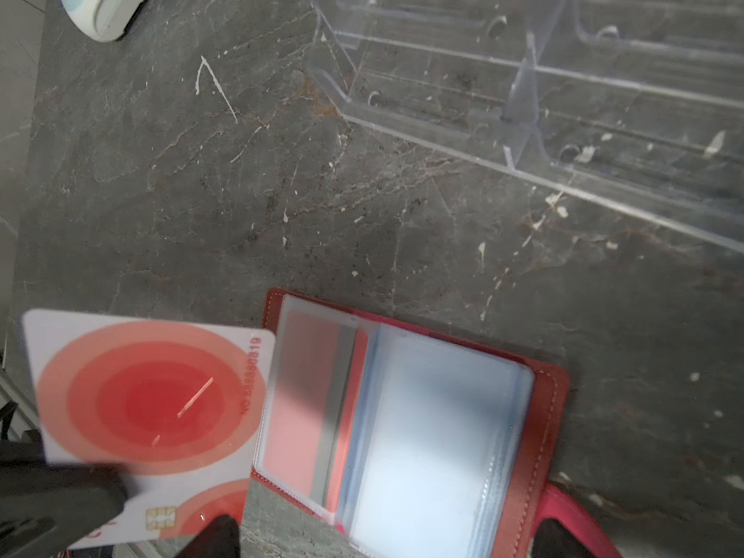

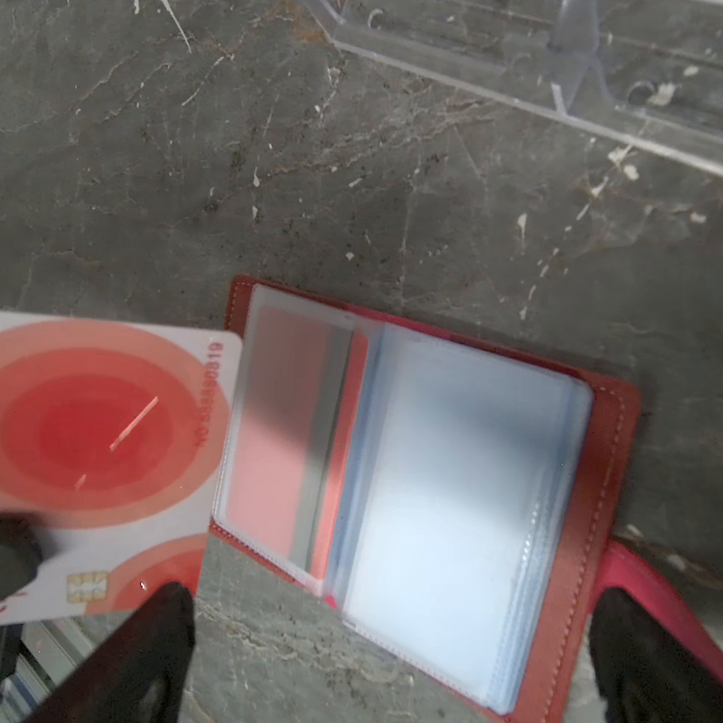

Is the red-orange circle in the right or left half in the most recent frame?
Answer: left
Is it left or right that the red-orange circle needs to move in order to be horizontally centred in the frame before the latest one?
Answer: right
